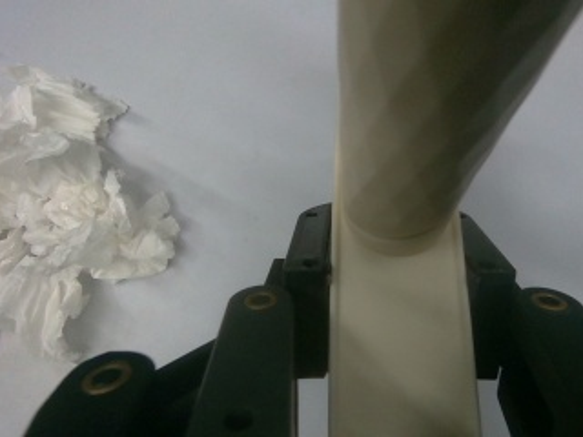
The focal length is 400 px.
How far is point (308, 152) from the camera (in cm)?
19.4
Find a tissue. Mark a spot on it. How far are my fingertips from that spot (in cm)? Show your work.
Where the fingertips would meet: pixel (373, 241), depth ≈ 11.2 cm
Tissue: pixel (53, 224), depth ≈ 15.6 cm
Forward = object depth - fingertip depth = 15.6 - 11.2 = 4.4 cm
Right of the fingertips ≈ -12.3 cm
Down from the fingertips ≈ -0.4 cm
Distance = √(forward² + right² + down²) = √(4.4² + (-12.3)² + (-0.4)²) = 13.1 cm
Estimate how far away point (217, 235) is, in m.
0.178
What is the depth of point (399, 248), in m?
0.083
